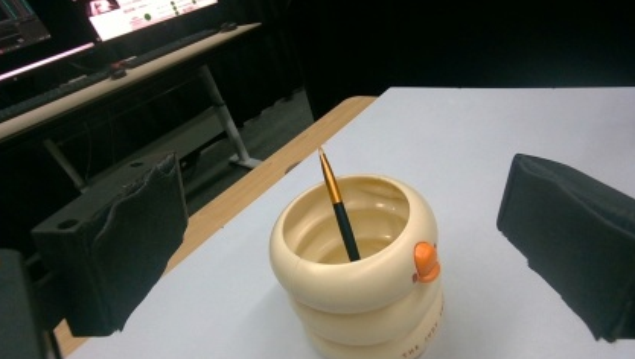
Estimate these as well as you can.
- Please compare point (449, 315) and point (349, 57) and say which is nearer to the camera.
(A) point (449, 315)
(B) point (349, 57)
- A
- Let me know the depth of point (134, 44).
(A) 2.4 metres
(B) 0.6 metres
(C) 0.9 metres
(D) 1.5 metres
- D
- Please estimate how far point (60, 70) lies from point (256, 142).
(A) 1.7 metres
(B) 1.1 metres
(C) 2.5 metres
(D) 3.6 metres
- B
- What's the distance to point (287, 69) from the camera position?
(A) 5.8 metres
(B) 2.7 metres
(C) 12.6 metres
- B
- How far off is point (293, 12) from whoever took this picture?
(A) 2.8 metres
(B) 1.3 metres
- B
- Say the depth of point (256, 142).
(A) 2.2 metres
(B) 3.7 metres
- A
